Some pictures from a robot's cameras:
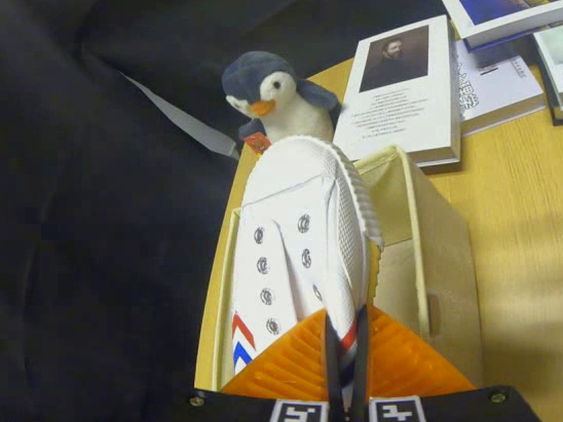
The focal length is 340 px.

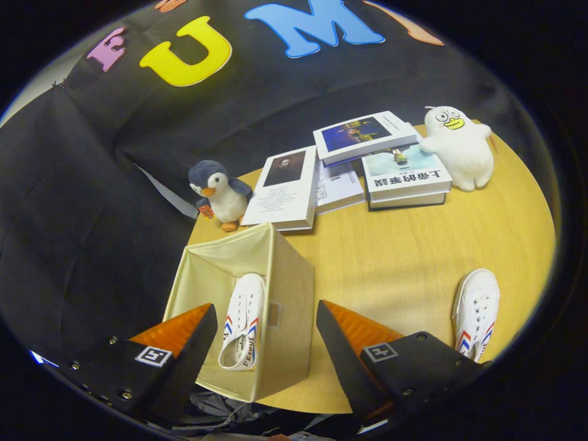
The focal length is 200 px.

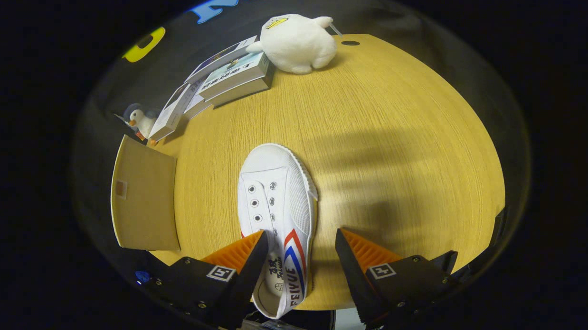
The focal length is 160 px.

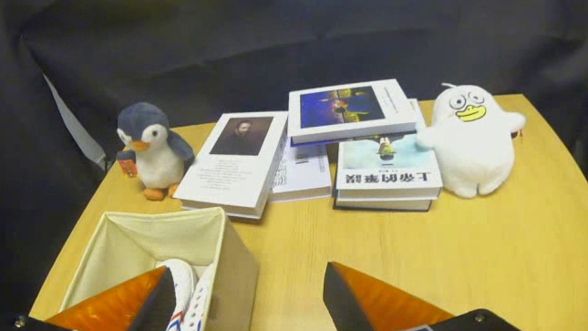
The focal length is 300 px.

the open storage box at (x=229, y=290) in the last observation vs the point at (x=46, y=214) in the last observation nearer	open storage box at (x=229, y=290) in the last observation
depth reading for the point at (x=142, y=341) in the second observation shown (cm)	6.4
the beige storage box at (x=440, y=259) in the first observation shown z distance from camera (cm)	21.4
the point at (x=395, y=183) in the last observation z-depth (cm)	45.4
